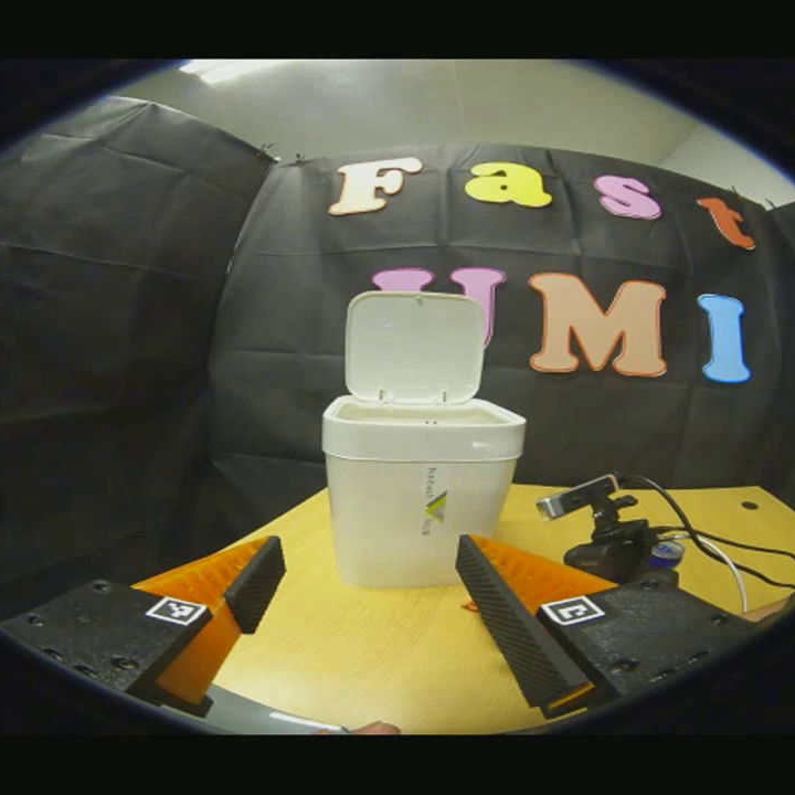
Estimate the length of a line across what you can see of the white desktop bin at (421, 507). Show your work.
Actual span ≈ 20.7 cm
Edge pixels: (320, 437), (523, 443)
Span in pixels = √((523 − 320)² + (443 − 437)²) = 203 px
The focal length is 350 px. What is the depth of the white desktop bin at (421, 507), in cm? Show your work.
Distance = focal length × actual span ÷ span in pixels = 350 × 20.7 ÷ 203 = 35.7 cm
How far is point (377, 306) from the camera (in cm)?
46.2
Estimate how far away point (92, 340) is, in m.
0.544
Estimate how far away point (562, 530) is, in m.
0.525
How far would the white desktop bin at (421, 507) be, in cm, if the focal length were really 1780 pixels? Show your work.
Distance = focal length × actual span ÷ span in pixels = 1780 × 20.7 ÷ 203 = 181.5 cm
